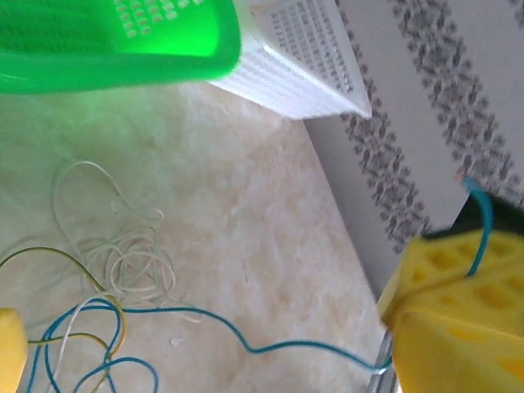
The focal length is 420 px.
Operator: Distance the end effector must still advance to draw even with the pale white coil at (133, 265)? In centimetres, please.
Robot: 15.9
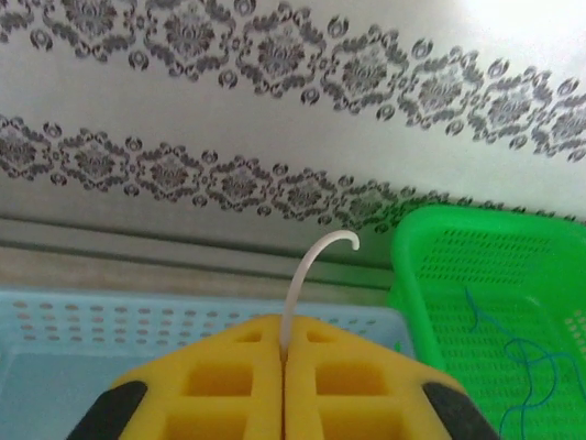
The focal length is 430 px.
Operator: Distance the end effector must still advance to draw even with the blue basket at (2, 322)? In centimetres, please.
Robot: 13.1
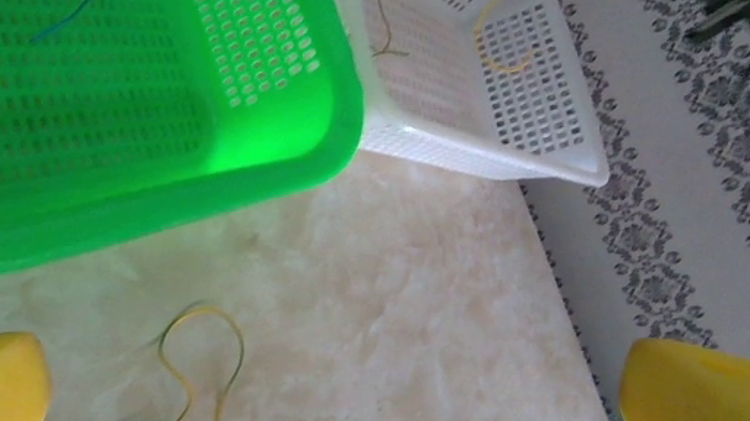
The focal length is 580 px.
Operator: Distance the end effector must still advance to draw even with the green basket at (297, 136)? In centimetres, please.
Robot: 22.5
